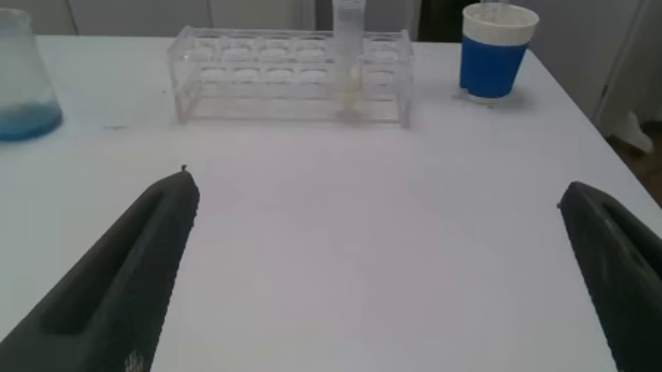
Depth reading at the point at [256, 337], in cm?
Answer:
29
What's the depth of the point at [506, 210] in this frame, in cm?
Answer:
39
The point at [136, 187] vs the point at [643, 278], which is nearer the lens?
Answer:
point at [643, 278]
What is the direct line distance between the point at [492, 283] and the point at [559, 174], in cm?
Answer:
16
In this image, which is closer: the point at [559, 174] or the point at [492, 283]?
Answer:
point at [492, 283]
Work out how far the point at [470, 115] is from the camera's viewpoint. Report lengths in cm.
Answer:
52
